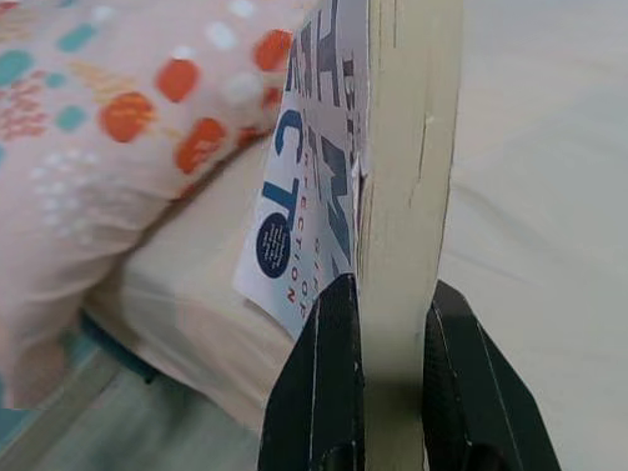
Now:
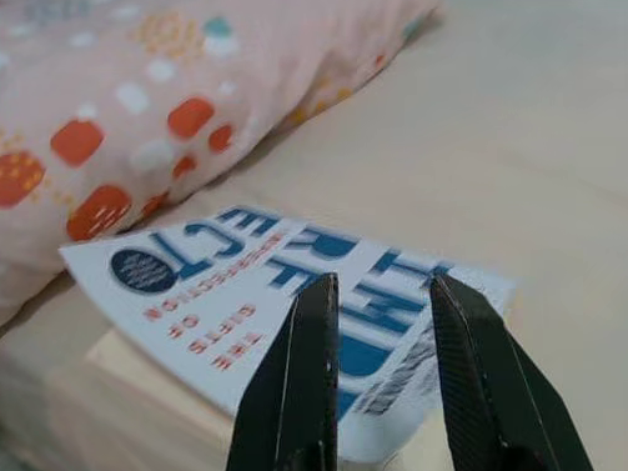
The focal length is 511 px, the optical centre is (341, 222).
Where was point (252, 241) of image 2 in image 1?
hidden
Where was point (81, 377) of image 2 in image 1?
[202, 285]
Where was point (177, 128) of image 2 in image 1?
[261, 61]
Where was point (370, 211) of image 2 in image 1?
hidden
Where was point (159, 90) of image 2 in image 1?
[242, 26]
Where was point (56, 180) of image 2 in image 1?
[163, 116]
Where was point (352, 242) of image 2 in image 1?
hidden
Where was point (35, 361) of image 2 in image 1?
[162, 275]
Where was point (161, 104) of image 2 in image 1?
[246, 39]
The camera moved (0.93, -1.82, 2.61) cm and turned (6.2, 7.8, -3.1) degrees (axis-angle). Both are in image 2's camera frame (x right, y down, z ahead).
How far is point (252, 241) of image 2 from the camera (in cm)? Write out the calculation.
Same point in image 1: hidden, so can't triangulate
Depth ≈ 33.5 cm
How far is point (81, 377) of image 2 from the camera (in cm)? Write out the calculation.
Same point in image 1: (202, 285)
Lens distortion: small
With the camera's turn undone = (202, 285) rotated by (-6.2, -7.8, 3.1) degrees = (115, 337)
Shift in y = 337 - 377 = -40 px
Pixels from centre = 337 - 222 = 115 px
Depth = (focal length · move down - pixels from centre · move ahead) / shift = (511 · (-1.82) - 115 · 2.61) / (-40) = (-930.02 - 300.15) / (-40) = -1230.17 / (-40) = 30.8 cm
